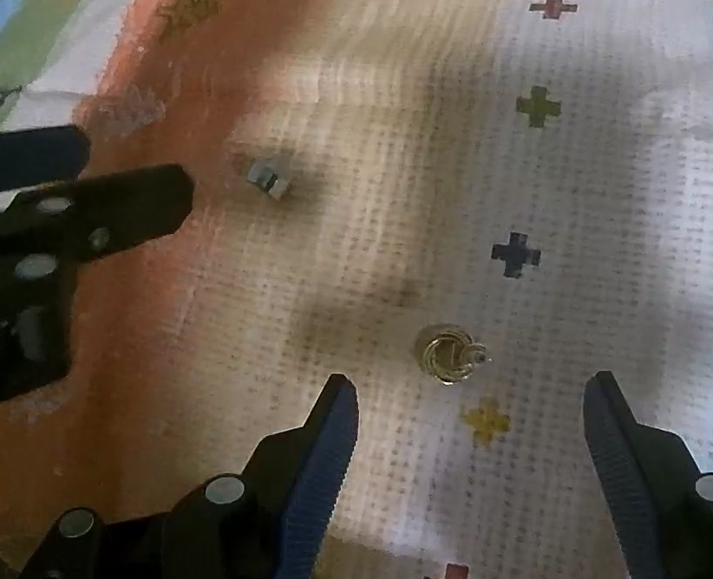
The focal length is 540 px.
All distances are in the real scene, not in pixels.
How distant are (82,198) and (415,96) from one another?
136 mm

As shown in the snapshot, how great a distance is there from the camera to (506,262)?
172mm

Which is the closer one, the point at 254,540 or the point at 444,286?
the point at 254,540

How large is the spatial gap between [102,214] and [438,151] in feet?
0.405

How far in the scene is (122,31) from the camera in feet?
0.855

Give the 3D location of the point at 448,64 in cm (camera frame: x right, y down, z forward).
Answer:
(3.4, -8.9, 19.7)

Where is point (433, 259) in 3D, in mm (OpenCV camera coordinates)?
(26, -10, 180)

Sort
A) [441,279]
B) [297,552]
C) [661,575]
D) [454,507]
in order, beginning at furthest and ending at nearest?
1. [441,279]
2. [454,507]
3. [297,552]
4. [661,575]

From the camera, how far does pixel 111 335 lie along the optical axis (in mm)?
206

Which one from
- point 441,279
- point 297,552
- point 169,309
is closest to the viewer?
point 297,552

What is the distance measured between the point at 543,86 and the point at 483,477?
142 mm

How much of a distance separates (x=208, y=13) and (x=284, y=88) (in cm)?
8.1

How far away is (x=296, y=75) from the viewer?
0.709 feet

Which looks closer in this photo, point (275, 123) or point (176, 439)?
point (176, 439)

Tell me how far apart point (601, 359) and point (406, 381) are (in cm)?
6.3

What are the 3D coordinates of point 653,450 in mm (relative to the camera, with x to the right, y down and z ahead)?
(51, 30, 82)

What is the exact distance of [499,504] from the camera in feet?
0.502

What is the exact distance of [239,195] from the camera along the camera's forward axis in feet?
0.683

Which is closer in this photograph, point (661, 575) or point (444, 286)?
point (661, 575)

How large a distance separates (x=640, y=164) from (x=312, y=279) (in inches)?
4.85

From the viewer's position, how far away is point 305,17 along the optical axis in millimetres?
226

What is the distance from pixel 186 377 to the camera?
194mm

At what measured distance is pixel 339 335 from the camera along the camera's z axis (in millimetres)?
182
